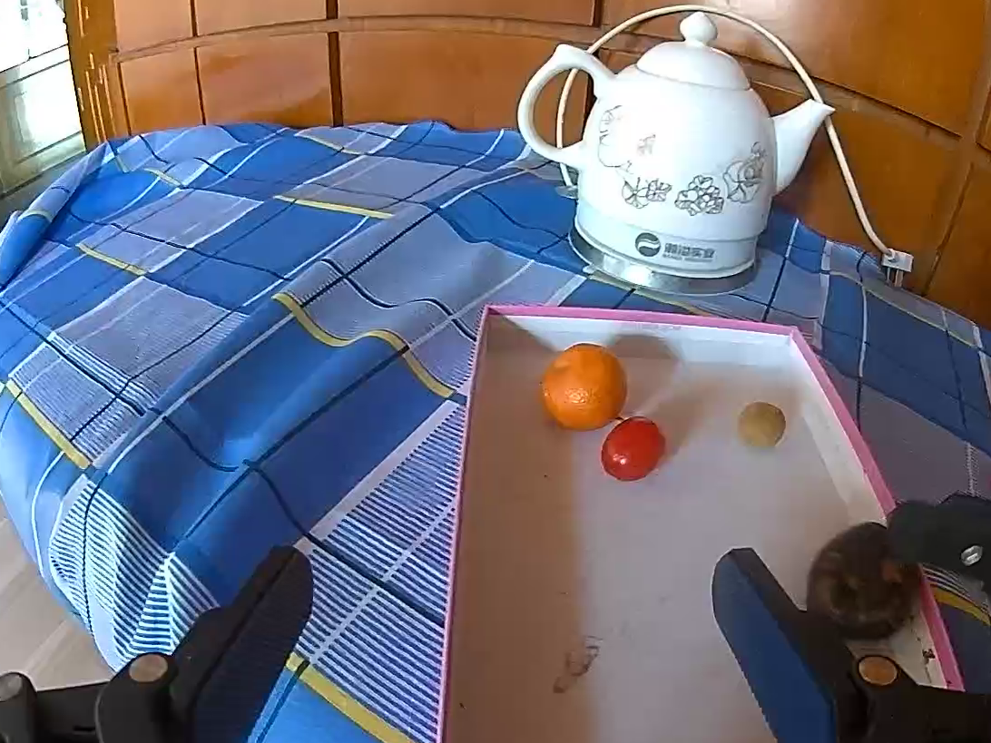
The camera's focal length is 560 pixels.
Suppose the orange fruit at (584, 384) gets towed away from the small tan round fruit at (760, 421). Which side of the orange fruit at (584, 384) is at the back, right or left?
right
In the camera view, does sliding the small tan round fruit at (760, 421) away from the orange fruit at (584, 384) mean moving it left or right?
right
